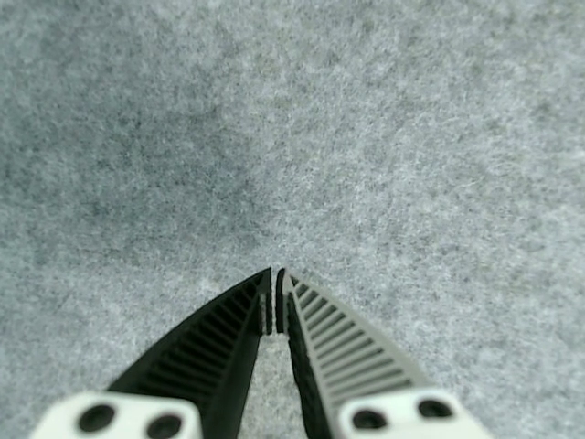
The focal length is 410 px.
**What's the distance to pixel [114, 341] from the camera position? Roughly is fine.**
14 cm

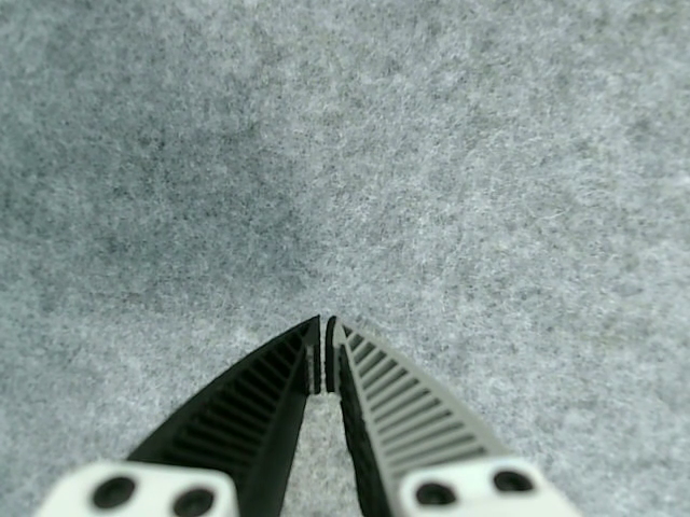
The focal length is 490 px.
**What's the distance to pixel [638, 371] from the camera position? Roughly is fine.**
14 cm

